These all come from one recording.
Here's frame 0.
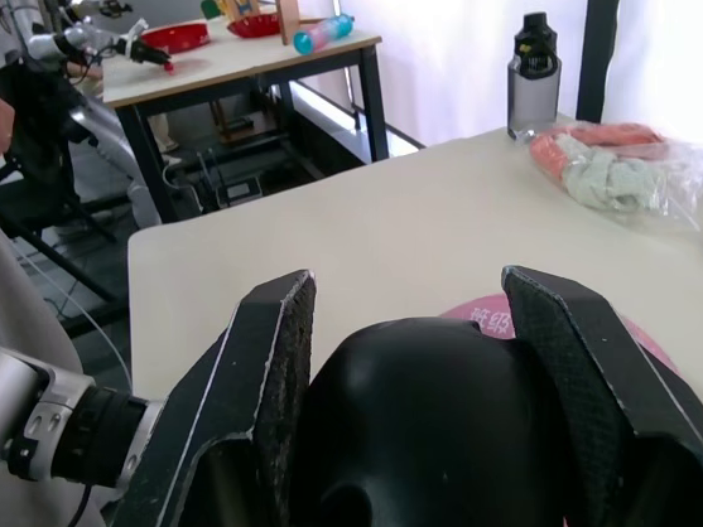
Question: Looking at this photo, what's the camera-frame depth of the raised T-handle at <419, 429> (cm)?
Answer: 6.6 cm

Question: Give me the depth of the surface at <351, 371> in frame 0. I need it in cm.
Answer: 7.6 cm

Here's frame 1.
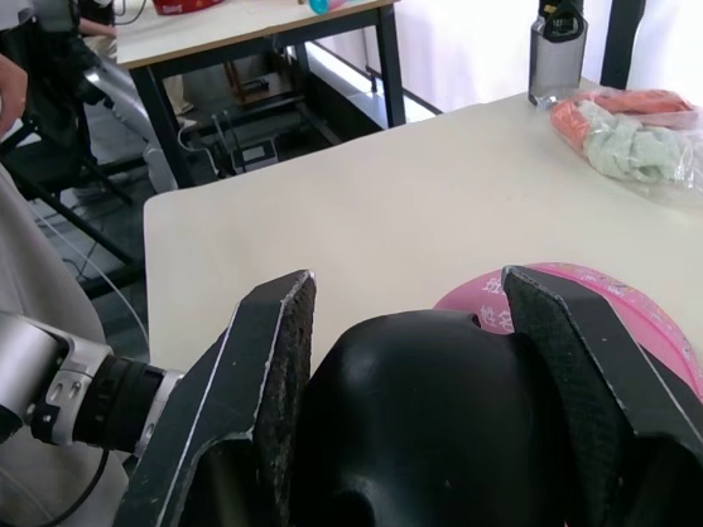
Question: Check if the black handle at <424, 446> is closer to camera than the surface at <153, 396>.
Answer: Yep

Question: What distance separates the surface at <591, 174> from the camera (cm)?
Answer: 66.3 cm

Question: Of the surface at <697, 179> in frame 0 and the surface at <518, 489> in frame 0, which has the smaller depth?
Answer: The surface at <518, 489> in frame 0

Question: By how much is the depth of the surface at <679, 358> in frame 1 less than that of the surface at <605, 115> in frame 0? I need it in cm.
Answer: 69.7 cm

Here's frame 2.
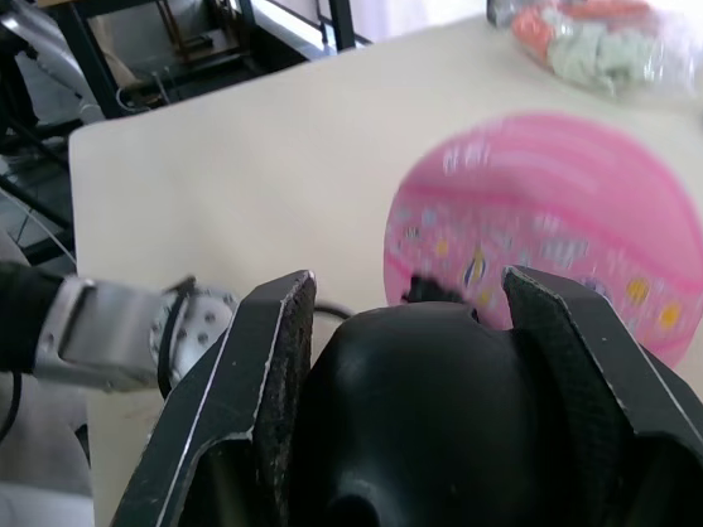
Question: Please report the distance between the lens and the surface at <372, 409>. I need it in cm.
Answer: 6.7 cm

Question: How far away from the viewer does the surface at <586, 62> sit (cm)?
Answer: 57.3 cm

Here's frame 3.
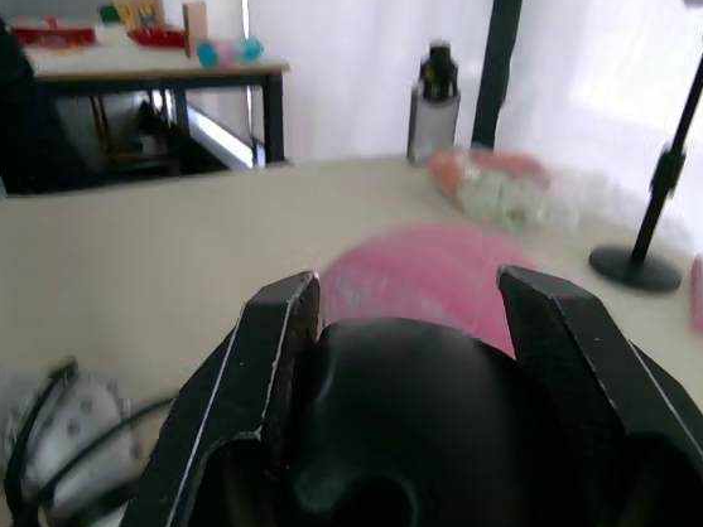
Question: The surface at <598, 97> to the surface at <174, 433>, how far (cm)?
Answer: 94.1 cm

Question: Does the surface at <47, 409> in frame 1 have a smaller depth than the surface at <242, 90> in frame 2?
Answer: Yep

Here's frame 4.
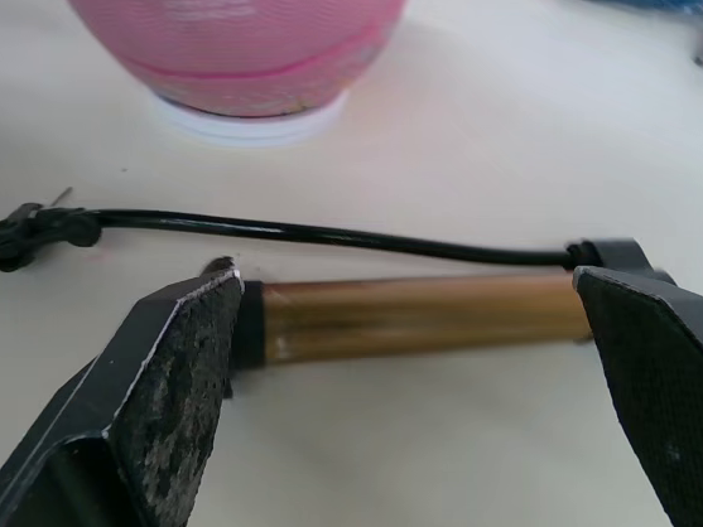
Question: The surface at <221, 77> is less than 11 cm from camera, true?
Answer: Nope

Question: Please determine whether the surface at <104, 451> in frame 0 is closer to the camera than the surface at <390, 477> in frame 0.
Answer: Nope

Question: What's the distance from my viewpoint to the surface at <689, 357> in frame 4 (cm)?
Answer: 6.6 cm

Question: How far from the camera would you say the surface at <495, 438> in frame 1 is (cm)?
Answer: 6.6 cm

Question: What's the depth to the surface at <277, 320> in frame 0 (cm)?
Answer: 7.2 cm

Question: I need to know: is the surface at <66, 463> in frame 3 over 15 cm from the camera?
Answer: Yep

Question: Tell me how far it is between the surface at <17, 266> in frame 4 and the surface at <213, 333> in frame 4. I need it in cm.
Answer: 15.6 cm

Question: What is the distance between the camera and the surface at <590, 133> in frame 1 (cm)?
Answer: 64.9 cm

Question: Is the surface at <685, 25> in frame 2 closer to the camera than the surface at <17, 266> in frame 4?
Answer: Nope

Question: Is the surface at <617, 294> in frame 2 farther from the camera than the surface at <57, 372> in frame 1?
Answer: Nope

